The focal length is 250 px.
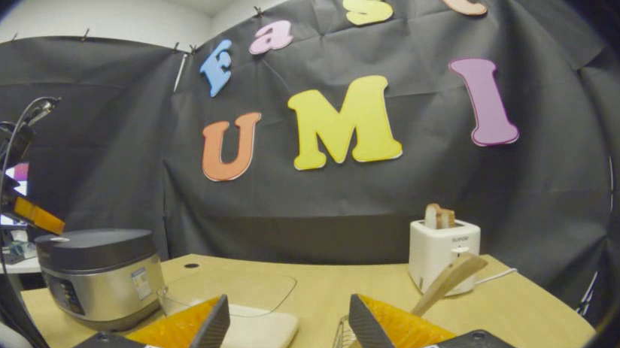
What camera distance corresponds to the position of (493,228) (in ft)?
1.820

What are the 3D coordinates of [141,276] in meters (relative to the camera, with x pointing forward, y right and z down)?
(0.312, -0.284, 0.188)

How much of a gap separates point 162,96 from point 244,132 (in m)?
0.693

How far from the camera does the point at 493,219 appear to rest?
0.556 meters

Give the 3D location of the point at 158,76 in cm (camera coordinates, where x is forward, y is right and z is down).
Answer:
(116.5, -85.8, -70.3)

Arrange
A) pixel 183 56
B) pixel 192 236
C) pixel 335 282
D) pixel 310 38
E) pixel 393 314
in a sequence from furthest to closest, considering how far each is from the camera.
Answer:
pixel 183 56, pixel 192 236, pixel 310 38, pixel 335 282, pixel 393 314

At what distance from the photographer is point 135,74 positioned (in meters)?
1.050

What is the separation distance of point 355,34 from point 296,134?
505mm

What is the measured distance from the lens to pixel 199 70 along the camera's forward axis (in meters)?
1.206

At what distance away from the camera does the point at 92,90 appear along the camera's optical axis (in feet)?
2.867

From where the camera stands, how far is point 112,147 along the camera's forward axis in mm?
941

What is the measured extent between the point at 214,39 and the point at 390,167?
1.320 meters

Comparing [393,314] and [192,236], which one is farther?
[192,236]

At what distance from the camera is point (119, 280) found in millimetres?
262

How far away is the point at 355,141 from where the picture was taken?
751 mm

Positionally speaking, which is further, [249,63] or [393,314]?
[249,63]

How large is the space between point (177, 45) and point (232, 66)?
28.04 inches

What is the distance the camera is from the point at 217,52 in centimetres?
117.6

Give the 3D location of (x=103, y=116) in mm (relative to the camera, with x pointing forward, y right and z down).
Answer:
(918, -1038, -395)

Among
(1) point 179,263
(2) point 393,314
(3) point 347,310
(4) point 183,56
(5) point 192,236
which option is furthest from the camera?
(4) point 183,56

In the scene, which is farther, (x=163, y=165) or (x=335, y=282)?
(x=163, y=165)

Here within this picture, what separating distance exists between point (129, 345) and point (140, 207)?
1.243 m

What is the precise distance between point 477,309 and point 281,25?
135.2 cm
